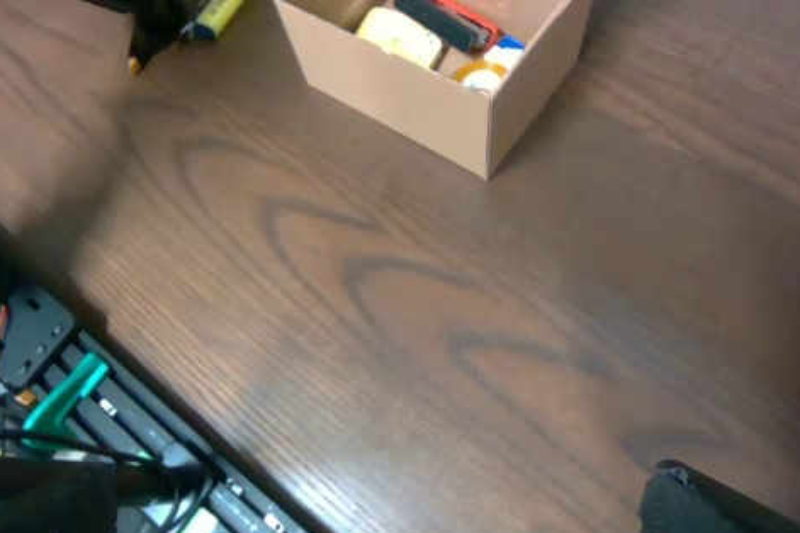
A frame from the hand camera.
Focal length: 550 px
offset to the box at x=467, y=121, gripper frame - 6.7 cm right / 2.6 cm up / 34.1 cm forward.
